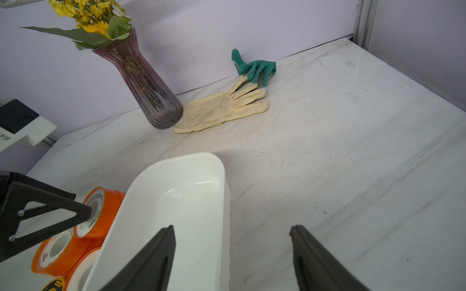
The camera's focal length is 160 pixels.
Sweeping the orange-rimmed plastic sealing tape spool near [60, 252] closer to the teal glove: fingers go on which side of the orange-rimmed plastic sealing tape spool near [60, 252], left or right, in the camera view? left
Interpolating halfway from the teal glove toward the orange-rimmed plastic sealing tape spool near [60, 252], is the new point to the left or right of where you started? left
